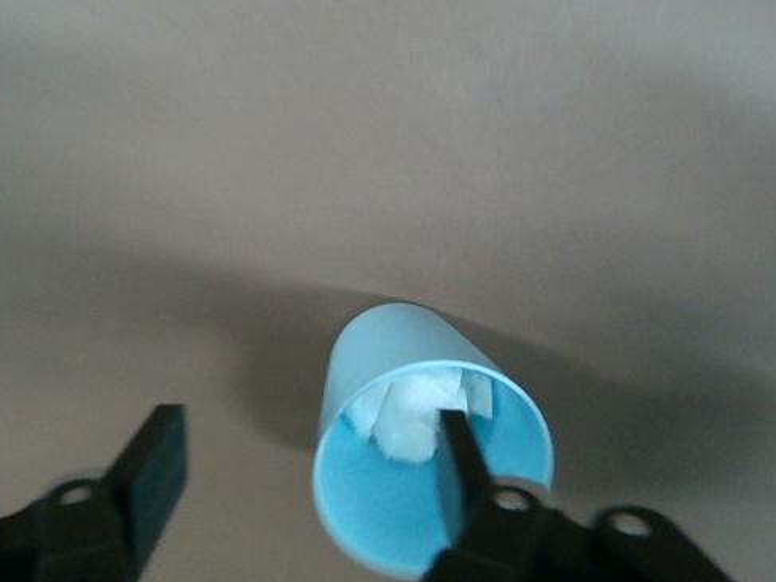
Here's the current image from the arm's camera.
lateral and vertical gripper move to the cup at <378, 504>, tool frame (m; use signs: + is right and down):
(0.020, 0.039)
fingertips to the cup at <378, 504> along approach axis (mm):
45
